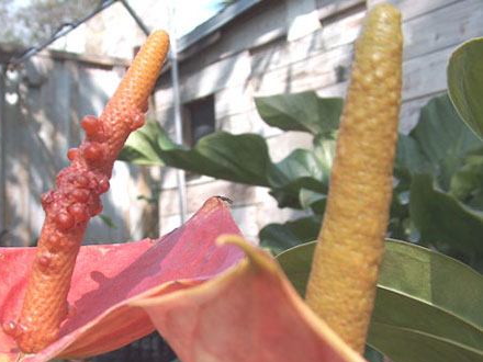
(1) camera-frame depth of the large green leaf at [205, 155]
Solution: about 116.3 centimetres
